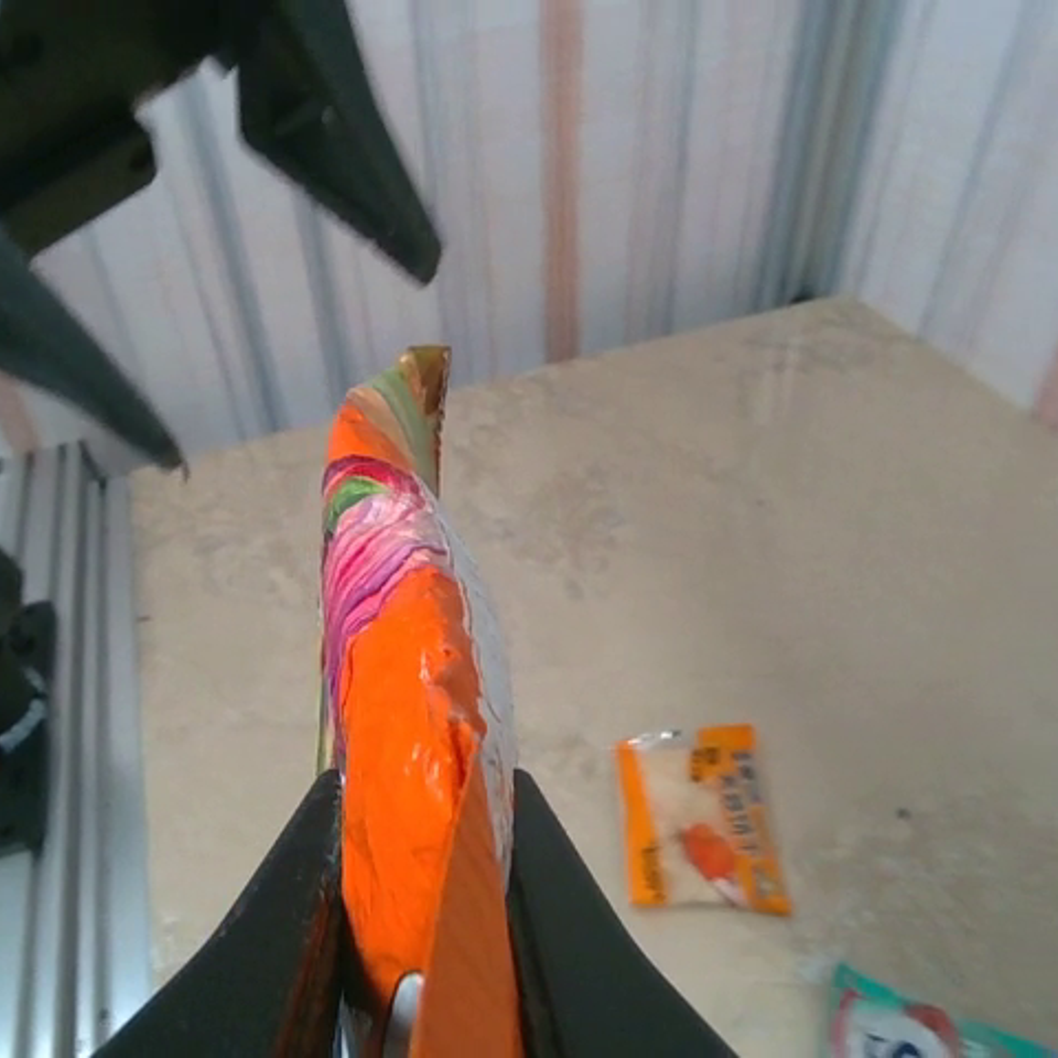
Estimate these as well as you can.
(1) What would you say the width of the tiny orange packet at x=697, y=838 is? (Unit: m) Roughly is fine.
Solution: 0.07
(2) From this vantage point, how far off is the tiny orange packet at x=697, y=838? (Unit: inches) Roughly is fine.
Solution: 17
